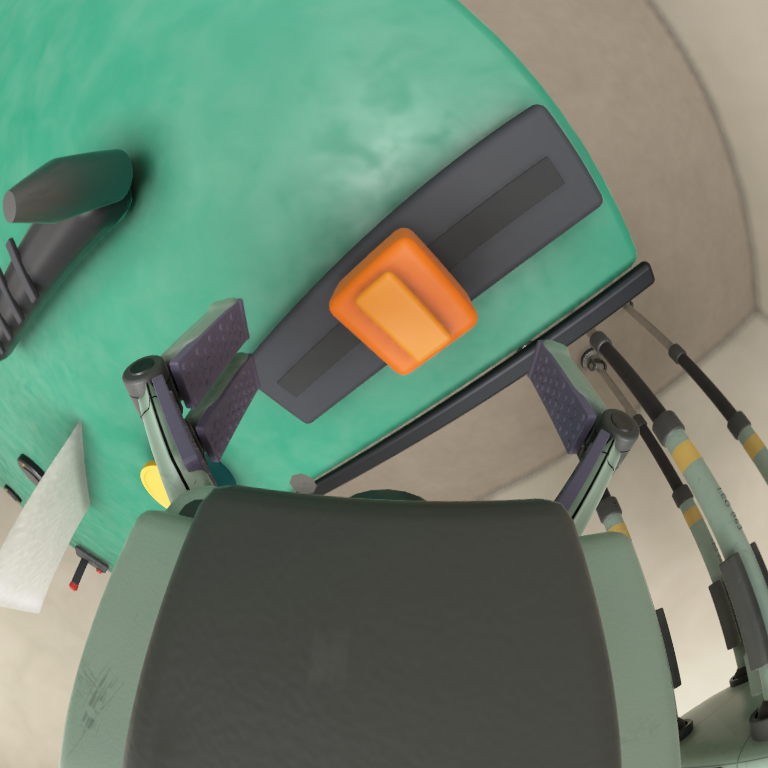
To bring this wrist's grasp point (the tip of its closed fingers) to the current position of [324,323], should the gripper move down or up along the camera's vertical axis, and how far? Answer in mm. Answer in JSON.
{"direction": "up", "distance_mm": 22}

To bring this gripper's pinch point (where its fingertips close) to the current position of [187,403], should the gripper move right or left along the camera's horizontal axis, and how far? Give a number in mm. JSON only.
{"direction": "left", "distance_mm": 65}

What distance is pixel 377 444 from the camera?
0.920ft

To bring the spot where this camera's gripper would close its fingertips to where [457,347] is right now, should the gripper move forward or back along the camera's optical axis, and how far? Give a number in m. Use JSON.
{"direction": "forward", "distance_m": 0.092}

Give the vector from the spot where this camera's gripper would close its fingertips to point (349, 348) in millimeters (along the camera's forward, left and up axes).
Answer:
(70, 25, 8)

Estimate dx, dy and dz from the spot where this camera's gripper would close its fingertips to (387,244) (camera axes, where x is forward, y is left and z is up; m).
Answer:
(0.004, 0.002, 0.048)

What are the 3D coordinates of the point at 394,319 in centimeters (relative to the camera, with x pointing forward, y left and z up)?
(14.1, -0.5, 2.8)

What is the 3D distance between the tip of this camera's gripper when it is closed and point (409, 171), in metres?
0.11

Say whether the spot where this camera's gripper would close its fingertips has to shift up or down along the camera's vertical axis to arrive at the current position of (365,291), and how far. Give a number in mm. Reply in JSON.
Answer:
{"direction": "up", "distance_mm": 25}

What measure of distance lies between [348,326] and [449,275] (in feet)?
0.18

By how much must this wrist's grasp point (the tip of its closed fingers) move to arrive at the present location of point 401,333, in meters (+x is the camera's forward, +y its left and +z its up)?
(0.013, -0.004, 0.008)

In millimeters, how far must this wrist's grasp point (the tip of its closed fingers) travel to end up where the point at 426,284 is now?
33

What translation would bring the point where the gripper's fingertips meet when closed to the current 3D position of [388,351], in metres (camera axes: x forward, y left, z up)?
(0.026, 0.001, 0.002)

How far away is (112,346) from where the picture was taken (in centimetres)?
23.1

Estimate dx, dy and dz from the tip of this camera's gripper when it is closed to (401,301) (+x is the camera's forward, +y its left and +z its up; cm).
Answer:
(0.4, -0.4, 2.1)

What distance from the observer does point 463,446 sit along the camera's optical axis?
135.4 centimetres

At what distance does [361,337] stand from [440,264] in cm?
5.2

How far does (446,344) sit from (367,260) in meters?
0.06

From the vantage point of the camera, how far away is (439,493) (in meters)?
1.57

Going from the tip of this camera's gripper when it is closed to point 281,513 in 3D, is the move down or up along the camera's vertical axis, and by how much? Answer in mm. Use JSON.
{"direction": "down", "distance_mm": 24}
